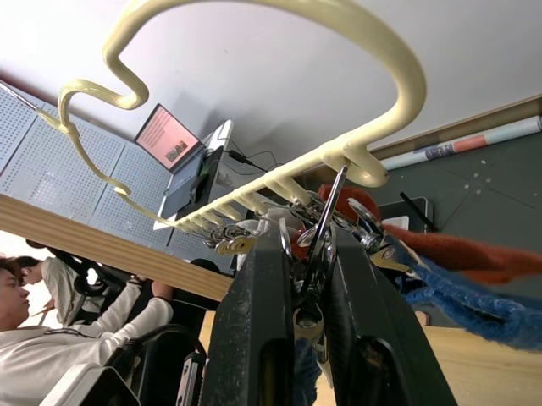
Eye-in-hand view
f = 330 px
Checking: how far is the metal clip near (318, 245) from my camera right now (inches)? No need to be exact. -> 3 inches
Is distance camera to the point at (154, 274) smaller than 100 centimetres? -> yes
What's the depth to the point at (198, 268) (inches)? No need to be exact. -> 23 inches
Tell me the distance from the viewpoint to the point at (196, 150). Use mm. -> 1305 millimetres
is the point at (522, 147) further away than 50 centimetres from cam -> yes
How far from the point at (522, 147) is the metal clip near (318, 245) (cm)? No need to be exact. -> 114 centimetres
